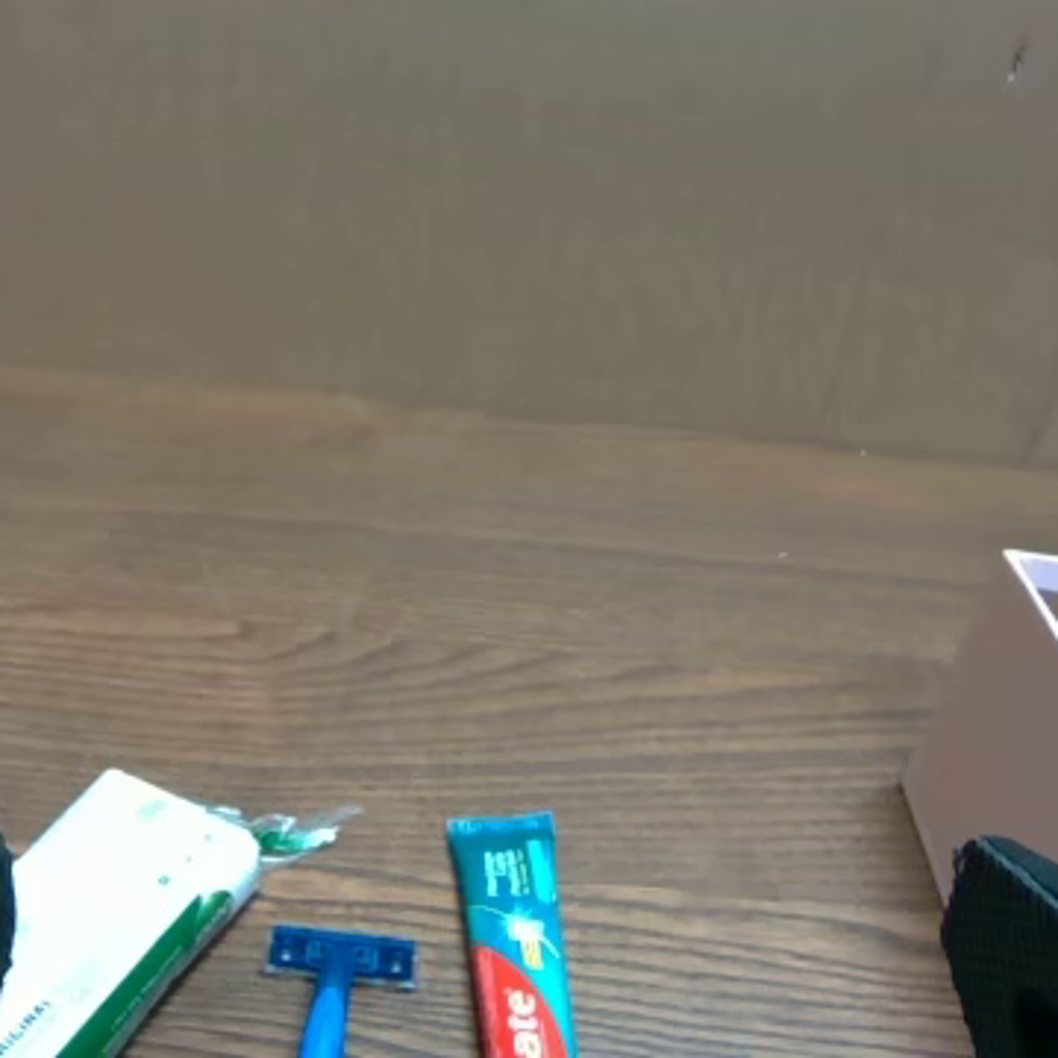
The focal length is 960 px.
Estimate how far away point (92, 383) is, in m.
0.591
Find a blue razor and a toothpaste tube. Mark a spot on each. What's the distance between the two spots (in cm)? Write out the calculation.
Blue razor: pixel (351, 959), depth ≈ 26.0 cm
Toothpaste tube: pixel (501, 847), depth ≈ 30.0 cm
Offset in the image plane ≈ 4.5 cm
Depth offset = 30.0 − 26.0 = 4.0 cm
Distance = √(offset in the image plane² + depth offset²) = √(4.5² + 4.0²) = 6.0 cm
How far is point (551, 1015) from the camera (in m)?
0.243
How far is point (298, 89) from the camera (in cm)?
51.8
